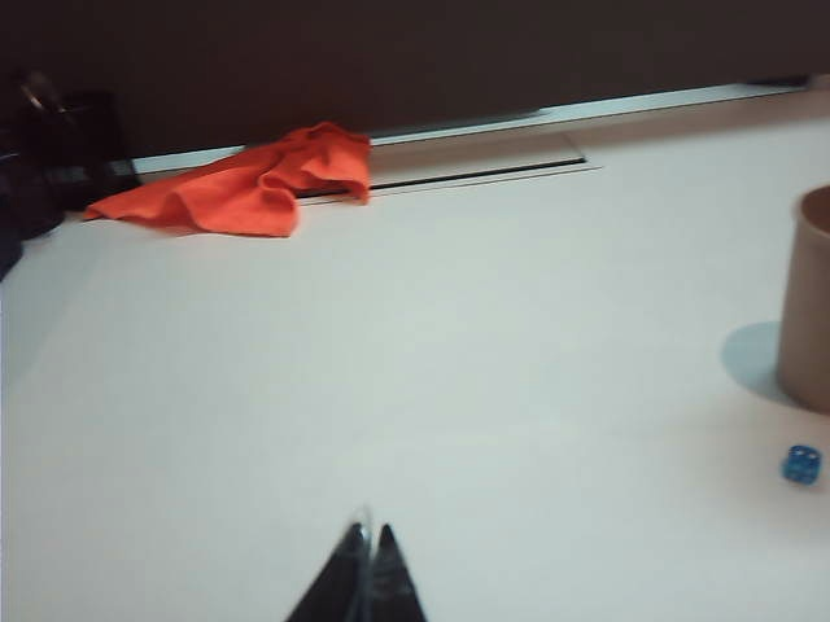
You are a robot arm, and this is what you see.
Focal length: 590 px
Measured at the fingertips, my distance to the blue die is 9.0 in.
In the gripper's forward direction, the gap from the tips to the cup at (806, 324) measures 6.7 in.
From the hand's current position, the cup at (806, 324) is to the right.
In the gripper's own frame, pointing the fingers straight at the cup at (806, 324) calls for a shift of 7.1 in right and 2.2 in down.
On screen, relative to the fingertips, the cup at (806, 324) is higher.
